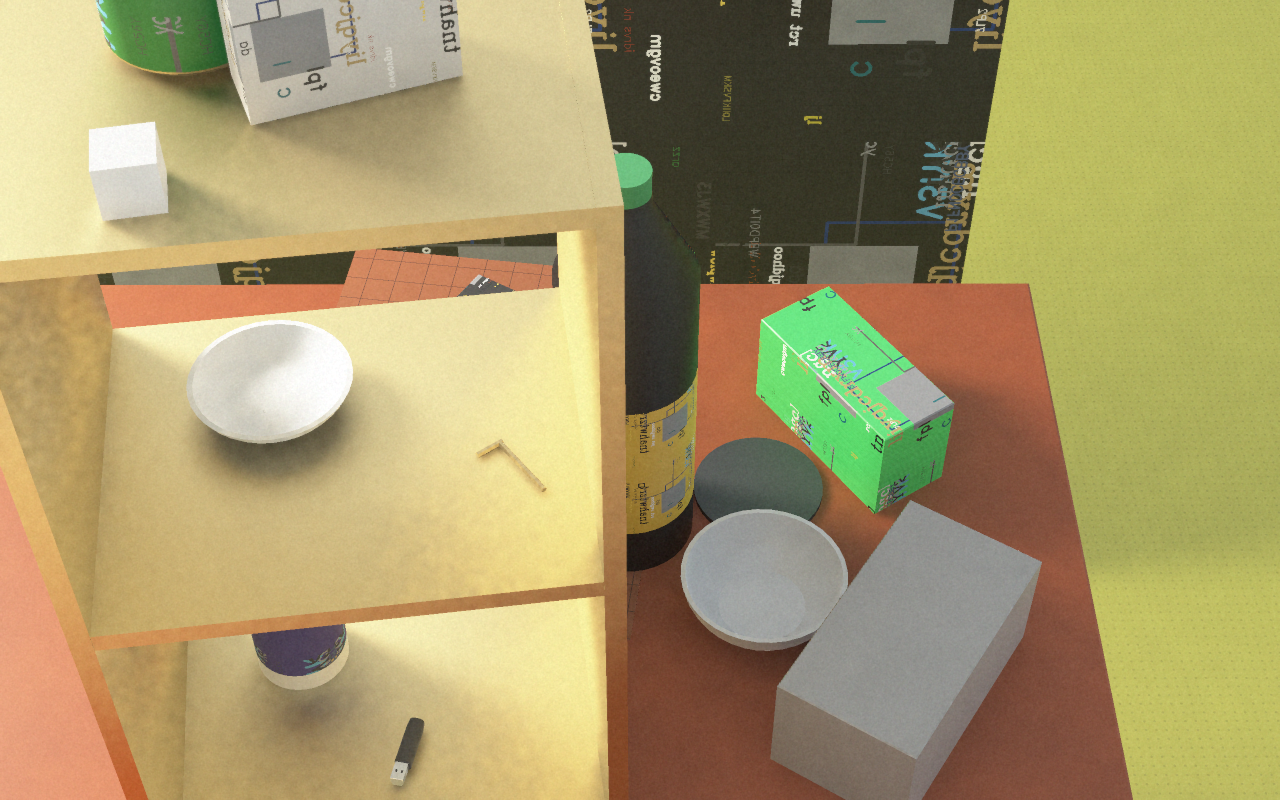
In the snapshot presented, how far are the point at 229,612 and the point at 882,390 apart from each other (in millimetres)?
513

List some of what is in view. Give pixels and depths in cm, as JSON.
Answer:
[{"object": "box", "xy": [903, 659], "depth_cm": 112.8}, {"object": "bowl", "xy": [269, 381], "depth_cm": 103.1}]

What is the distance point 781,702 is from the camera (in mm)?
1125

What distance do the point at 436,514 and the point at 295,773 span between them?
0.27 m

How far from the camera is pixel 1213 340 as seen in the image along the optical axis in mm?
2457

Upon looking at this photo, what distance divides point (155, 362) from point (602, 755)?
0.34 m

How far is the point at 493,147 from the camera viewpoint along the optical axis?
788mm

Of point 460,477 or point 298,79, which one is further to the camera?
point 460,477

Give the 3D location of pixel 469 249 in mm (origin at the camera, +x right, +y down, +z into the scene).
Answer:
(-160, -141, 1792)

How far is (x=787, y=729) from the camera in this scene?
3.742ft

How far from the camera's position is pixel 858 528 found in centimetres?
129.7

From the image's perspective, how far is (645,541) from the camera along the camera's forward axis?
1.25m

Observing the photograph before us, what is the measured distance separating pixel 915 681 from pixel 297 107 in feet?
1.72

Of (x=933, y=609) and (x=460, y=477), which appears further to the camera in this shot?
(x=933, y=609)

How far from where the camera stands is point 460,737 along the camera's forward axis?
117.1 cm

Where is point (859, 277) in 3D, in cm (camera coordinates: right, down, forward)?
(20.9, -11.7, 182.1)

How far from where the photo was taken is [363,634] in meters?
1.22

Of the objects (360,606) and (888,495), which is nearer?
(360,606)
